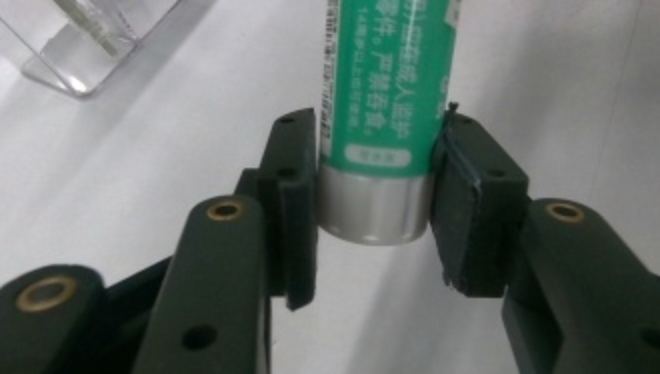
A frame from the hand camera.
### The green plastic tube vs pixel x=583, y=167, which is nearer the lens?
The green plastic tube.

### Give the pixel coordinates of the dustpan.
I can't see the dustpan here.

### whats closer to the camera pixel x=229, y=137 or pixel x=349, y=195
Pixel x=349, y=195.

